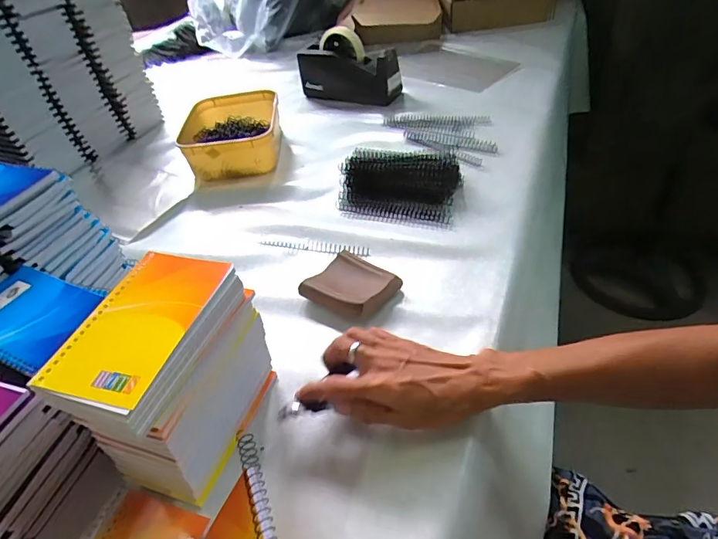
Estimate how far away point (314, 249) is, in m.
0.568
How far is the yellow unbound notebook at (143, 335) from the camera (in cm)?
32.0
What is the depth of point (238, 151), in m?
0.754
